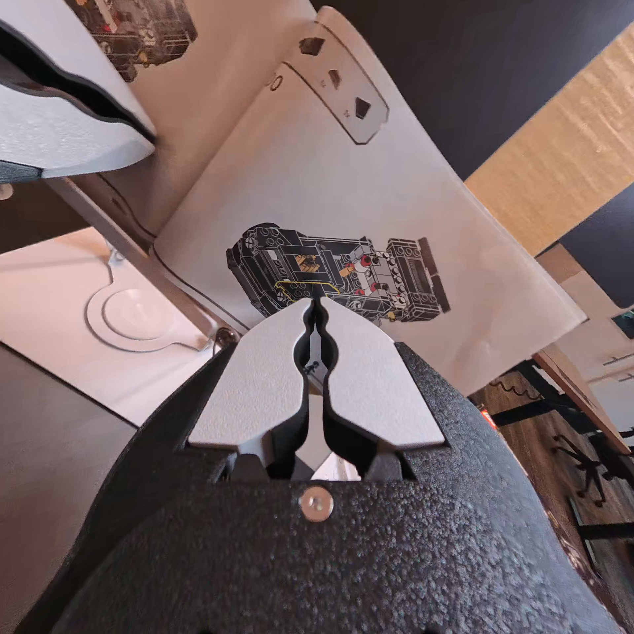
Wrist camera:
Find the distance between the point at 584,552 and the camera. 204.7 centimeters
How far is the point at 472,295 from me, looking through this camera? 12.5 centimeters
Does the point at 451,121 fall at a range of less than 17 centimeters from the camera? yes
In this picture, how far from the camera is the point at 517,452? 231.7 centimeters
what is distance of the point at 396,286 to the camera 13.0 centimeters
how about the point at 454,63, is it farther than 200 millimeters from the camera no
